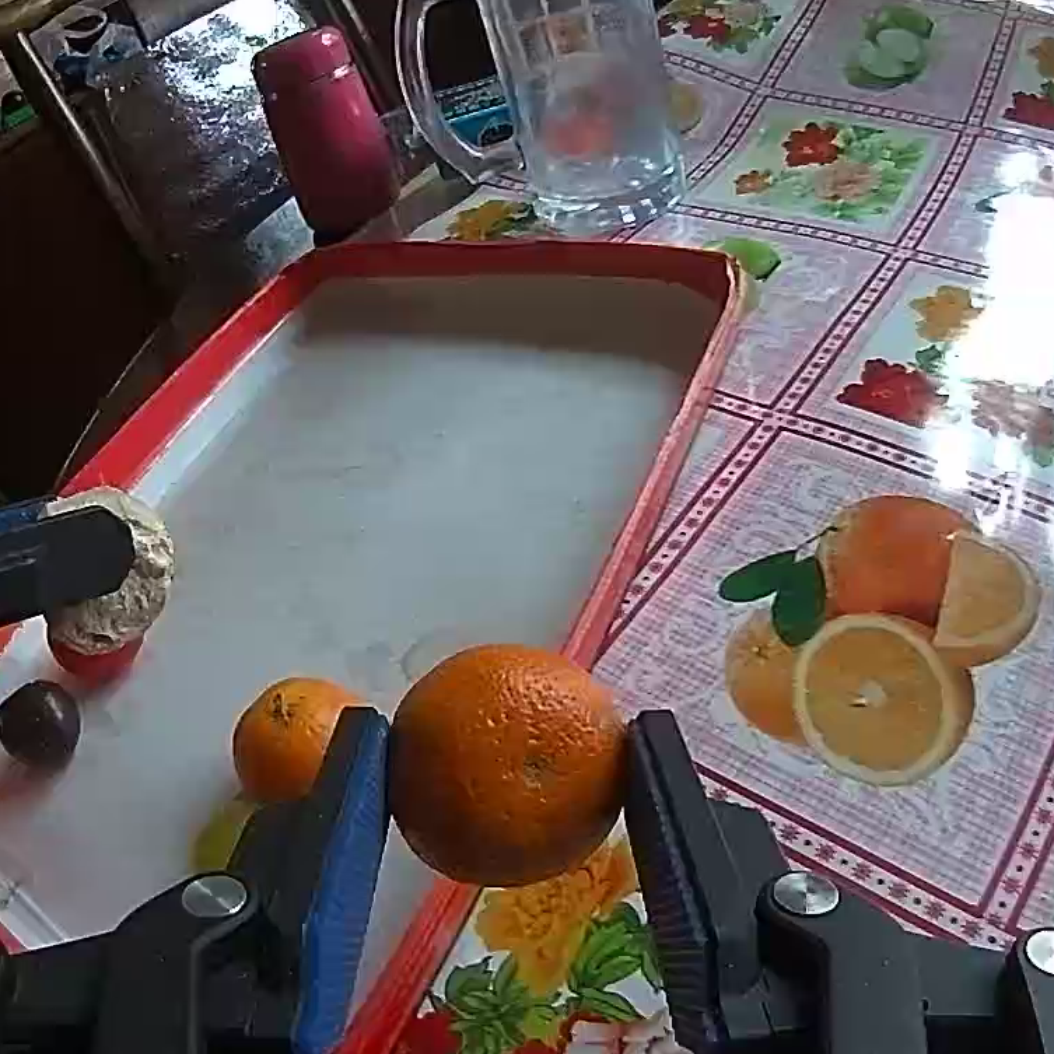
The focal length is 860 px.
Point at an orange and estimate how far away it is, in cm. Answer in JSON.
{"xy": [506, 781], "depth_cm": 11.0}
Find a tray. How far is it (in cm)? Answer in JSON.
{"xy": [427, 447], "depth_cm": 30.2}
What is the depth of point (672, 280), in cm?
30.9
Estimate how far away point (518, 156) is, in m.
0.40
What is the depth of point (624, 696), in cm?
21.3
